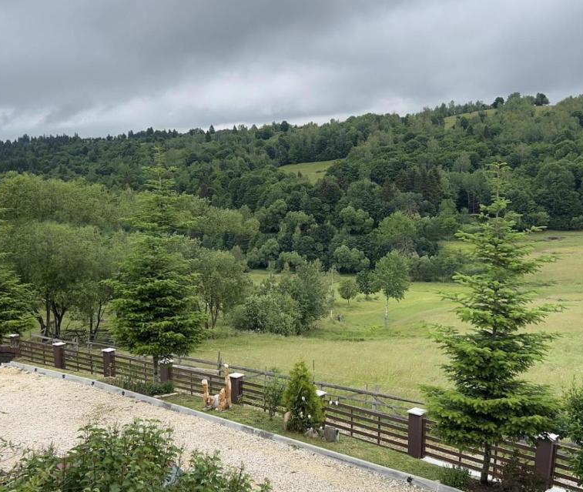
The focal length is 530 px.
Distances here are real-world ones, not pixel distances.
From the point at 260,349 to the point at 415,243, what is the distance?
108 ft

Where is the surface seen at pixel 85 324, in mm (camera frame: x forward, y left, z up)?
(29309, 11141, -4235)

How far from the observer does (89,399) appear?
12.6 m

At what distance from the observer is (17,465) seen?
11.8ft

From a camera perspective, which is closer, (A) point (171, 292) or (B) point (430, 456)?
(B) point (430, 456)

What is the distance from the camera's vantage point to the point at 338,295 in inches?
1983

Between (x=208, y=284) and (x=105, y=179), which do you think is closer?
(x=208, y=284)

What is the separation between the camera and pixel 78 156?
249 ft

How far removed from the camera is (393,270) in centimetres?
4305

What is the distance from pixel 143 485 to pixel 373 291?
4391 cm

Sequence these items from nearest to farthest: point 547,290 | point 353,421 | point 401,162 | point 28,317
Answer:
point 353,421 → point 28,317 → point 547,290 → point 401,162

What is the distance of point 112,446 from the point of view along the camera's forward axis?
4.06 metres

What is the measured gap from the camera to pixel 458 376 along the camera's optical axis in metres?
8.66

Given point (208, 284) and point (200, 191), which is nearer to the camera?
point (208, 284)

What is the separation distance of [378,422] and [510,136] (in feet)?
241

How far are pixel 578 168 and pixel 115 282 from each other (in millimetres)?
44925

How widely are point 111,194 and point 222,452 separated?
1381 inches

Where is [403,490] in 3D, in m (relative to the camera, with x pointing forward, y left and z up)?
(8.25, -1.73, -3.75)

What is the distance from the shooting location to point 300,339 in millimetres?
31511

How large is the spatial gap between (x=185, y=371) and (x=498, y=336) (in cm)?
818

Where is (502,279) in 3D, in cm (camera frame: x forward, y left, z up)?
(851, -340, -53)

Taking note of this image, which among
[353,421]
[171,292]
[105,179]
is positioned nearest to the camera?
[353,421]

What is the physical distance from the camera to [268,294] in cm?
3501
